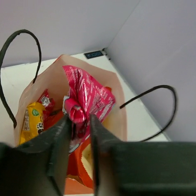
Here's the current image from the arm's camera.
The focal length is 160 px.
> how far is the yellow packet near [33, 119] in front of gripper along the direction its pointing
I'd say 7.1 cm.
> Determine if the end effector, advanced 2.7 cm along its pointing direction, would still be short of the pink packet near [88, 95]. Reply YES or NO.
NO
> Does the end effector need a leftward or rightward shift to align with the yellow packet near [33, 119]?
I'd say left.
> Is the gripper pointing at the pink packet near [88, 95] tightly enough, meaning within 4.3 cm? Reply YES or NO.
YES
